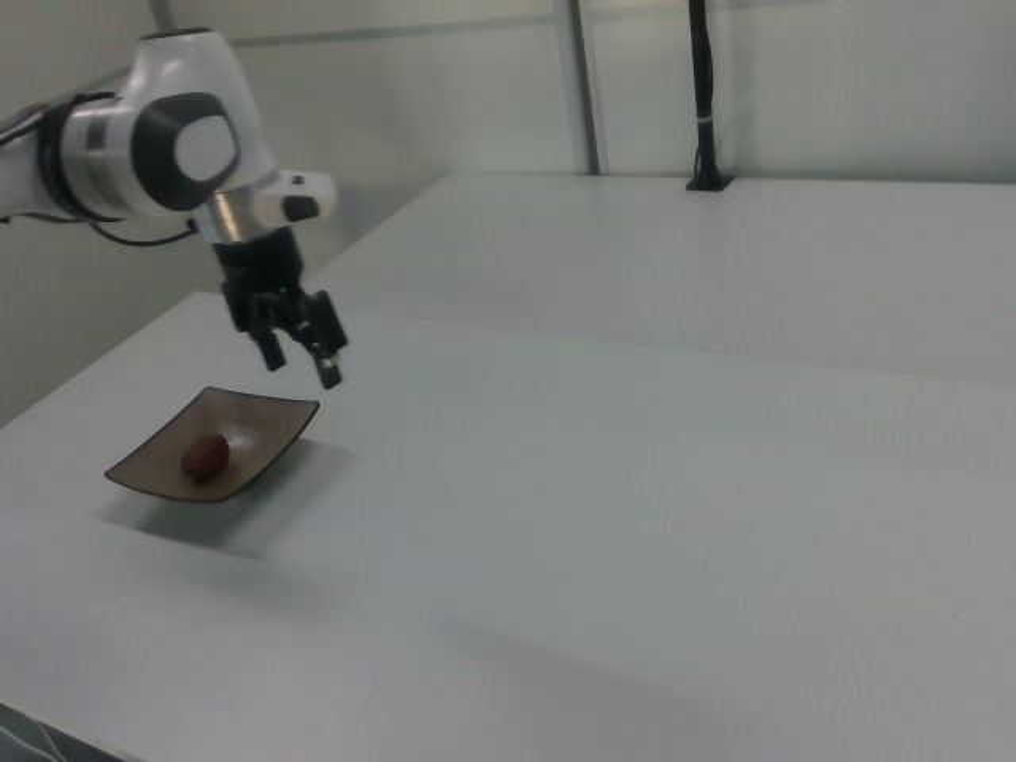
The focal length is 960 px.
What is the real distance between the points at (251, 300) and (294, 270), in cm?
7.2
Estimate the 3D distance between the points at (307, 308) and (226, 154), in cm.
16.4
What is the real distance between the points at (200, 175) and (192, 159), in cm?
1.4
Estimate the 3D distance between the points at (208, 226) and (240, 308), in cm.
13.8
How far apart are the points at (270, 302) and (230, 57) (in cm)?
23.0
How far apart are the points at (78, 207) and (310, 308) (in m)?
0.215
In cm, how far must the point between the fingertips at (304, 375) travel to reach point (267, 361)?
4.7
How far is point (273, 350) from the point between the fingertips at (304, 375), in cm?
4.8
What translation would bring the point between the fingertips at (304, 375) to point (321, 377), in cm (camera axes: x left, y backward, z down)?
-2.7, 4.4, 0.2
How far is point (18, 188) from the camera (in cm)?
76.7
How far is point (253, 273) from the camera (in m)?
0.900
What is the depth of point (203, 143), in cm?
77.9
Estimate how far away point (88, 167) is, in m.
0.762
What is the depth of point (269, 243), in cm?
89.3
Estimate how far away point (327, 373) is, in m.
0.953
